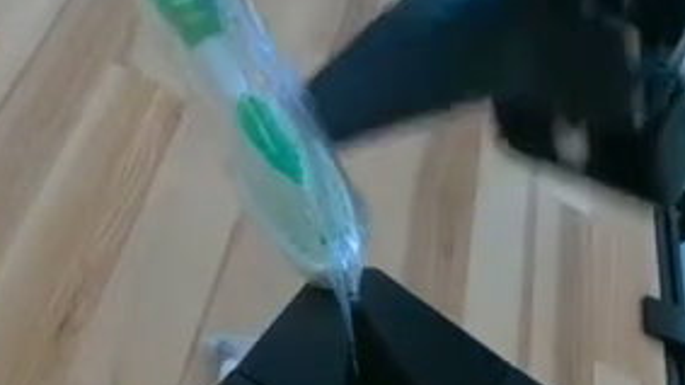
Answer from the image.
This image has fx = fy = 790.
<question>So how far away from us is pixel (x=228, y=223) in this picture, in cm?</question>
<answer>37.9 centimetres.</answer>
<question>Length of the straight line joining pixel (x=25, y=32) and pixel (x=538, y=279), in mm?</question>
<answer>312 millimetres.</answer>
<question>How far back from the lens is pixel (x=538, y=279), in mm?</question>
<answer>465 millimetres.</answer>
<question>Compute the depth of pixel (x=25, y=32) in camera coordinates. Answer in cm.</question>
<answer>37.3 centimetres.</answer>
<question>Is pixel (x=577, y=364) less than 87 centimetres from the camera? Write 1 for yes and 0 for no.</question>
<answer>1</answer>
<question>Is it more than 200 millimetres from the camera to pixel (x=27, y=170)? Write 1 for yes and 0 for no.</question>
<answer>1</answer>
